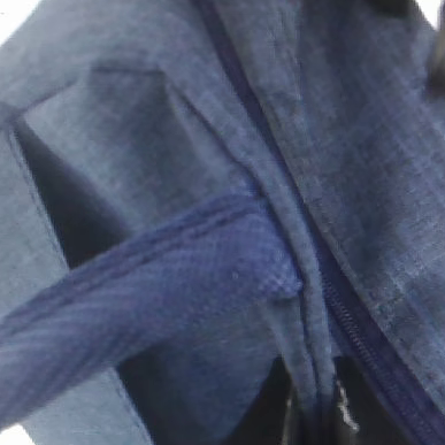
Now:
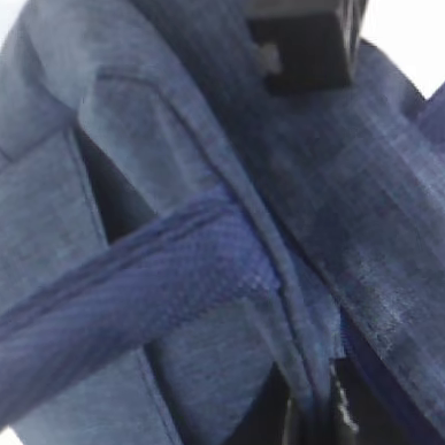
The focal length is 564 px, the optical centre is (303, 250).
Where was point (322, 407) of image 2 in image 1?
on the gripper
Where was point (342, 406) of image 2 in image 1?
on the gripper
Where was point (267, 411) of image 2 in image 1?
on the gripper
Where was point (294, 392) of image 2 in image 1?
on the gripper
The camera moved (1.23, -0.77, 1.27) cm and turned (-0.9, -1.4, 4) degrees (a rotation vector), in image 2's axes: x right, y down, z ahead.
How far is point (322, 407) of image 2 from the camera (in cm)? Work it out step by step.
Match in image 1: it moves with the camera, so can't triangulate
Estimated depth ≈ 9.6 cm
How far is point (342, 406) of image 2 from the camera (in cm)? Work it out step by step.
Match in image 1: it moves with the camera, so can't triangulate
Estimated depth ≈ 9.5 cm
